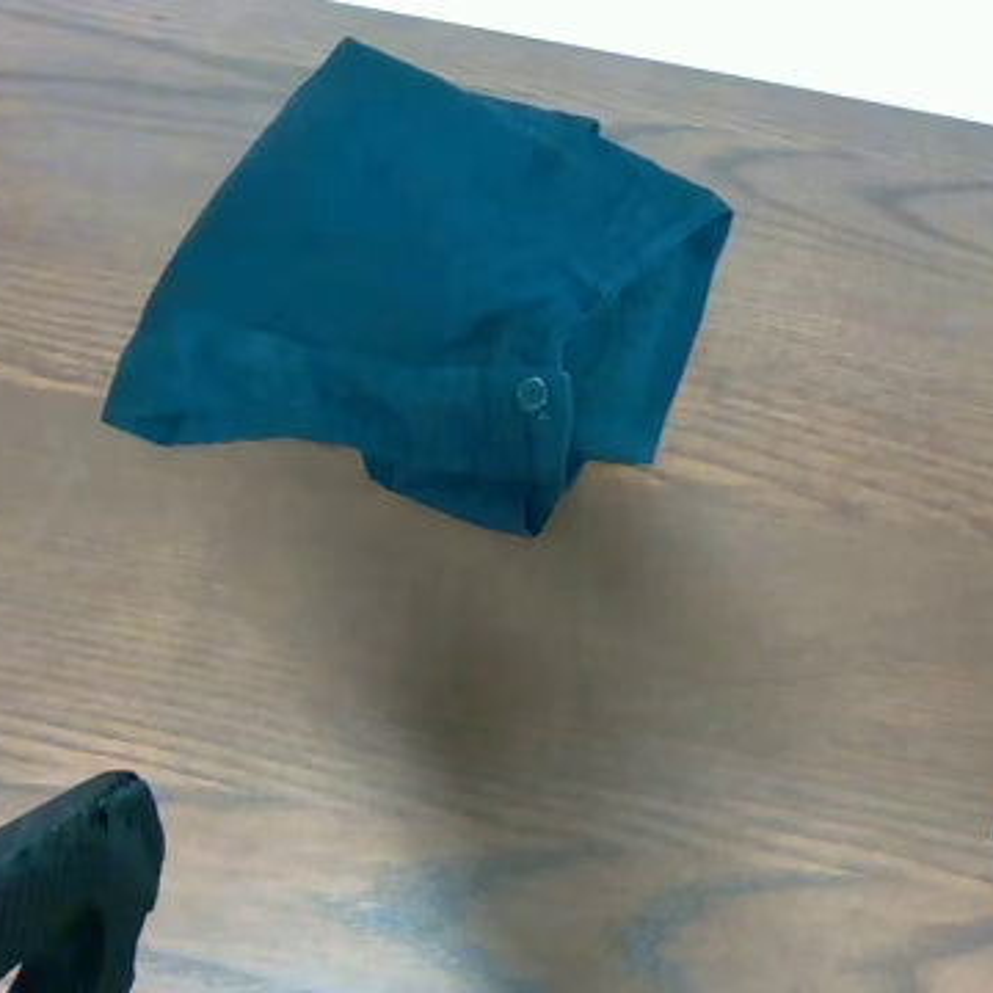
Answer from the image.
Prompt: Forward gap along the gripper's axis between gripper tips and the navy cloth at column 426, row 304 in centimetres?
Response: Roughly 39.3 cm.

Prompt: Is the robot's tool lined up with the navy cloth, allowing 5 cm of error?
Response: No

